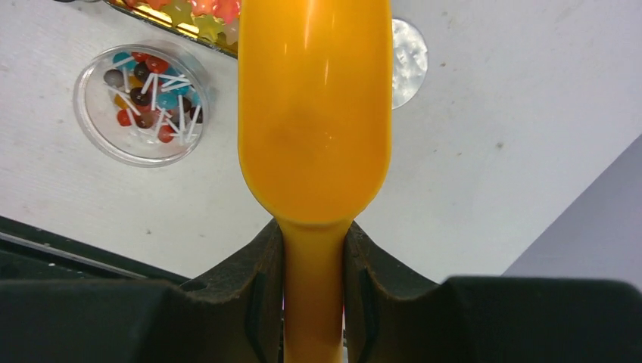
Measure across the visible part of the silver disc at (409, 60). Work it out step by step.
Physical size ≈ 6.7 cm
Opposite edges: (409, 24), (409, 99)
Apparent size = 99 - 24 = 75 px
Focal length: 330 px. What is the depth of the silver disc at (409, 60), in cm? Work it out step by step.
Distance = focal length * physical size / apparent size = 330 * 6.7 / 75 = 29.5 cm
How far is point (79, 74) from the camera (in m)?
0.252
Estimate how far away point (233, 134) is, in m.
0.302
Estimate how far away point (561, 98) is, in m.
0.374
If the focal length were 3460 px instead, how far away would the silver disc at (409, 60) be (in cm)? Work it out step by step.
Distance = focal length * physical size / apparent size = 3460 * 6.7 / 75 = 309.1 cm
